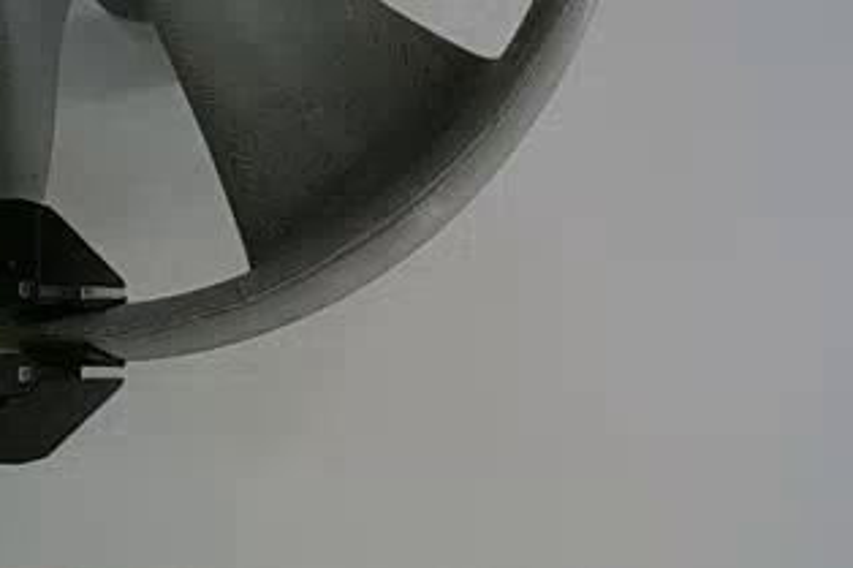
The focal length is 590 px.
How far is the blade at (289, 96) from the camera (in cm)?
15.9
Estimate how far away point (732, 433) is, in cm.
29.8
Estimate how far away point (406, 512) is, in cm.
30.5
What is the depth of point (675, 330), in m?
0.30
